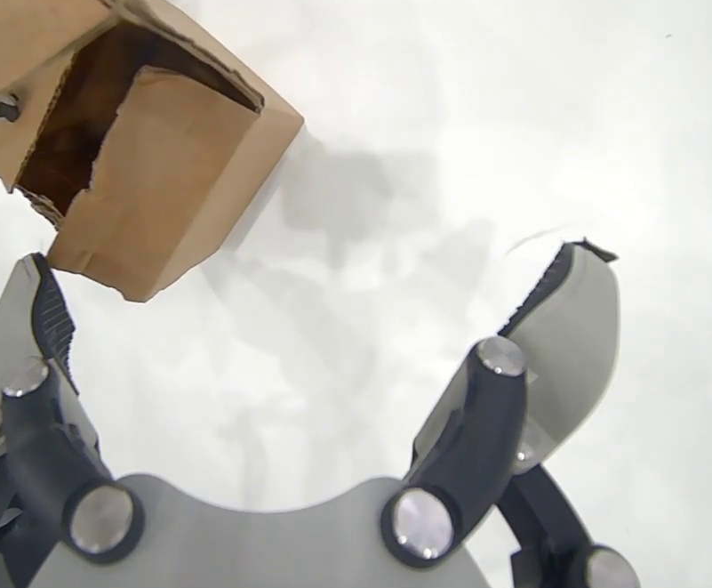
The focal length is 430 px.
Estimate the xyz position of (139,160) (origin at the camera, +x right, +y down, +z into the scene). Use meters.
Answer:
(-0.064, -0.038, 0.112)

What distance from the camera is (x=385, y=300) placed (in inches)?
8.62

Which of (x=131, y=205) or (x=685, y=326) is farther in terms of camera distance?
(x=685, y=326)

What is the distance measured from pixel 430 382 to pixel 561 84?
0.15 m

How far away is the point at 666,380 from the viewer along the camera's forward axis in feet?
0.74

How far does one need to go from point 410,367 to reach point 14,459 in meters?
0.18

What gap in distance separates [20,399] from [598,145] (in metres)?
0.22

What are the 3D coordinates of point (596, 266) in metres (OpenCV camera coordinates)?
(0.049, -0.006, 0.096)

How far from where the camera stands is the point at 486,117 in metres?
0.19

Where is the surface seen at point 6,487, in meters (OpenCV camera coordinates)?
(-0.063, 0.036, 0.070)

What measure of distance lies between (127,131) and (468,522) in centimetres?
11.9

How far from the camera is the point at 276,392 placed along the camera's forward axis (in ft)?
0.79

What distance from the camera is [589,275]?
3.73 inches

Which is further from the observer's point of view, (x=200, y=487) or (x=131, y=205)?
(x=200, y=487)

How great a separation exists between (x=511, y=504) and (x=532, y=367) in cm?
2.9

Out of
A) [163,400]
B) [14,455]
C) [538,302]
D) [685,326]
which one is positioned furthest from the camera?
[163,400]

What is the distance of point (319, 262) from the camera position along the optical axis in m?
0.21

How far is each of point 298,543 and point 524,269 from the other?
6.93 inches

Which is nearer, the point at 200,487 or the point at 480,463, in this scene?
the point at 480,463

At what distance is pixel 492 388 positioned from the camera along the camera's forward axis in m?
0.08

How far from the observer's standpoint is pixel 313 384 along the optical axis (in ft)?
0.78

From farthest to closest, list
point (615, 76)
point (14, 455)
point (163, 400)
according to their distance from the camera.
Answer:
point (163, 400)
point (615, 76)
point (14, 455)

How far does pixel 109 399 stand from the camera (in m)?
0.25
